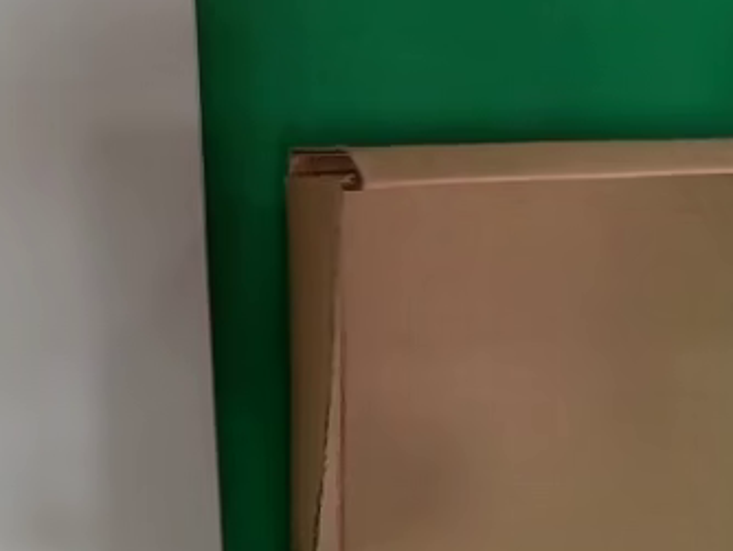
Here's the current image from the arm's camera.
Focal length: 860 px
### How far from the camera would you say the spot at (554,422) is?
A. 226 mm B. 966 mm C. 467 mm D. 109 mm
A. 226 mm

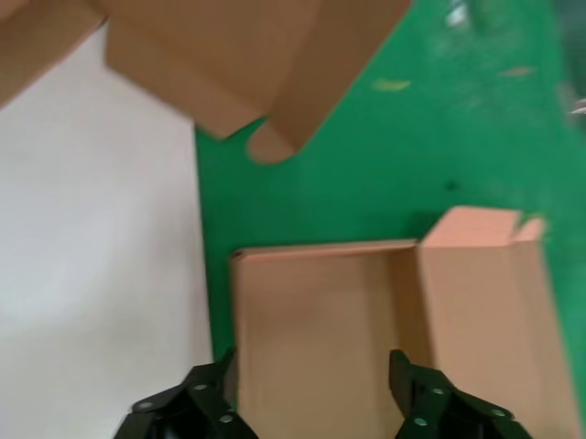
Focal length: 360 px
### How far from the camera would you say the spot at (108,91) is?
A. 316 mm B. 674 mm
A. 316 mm

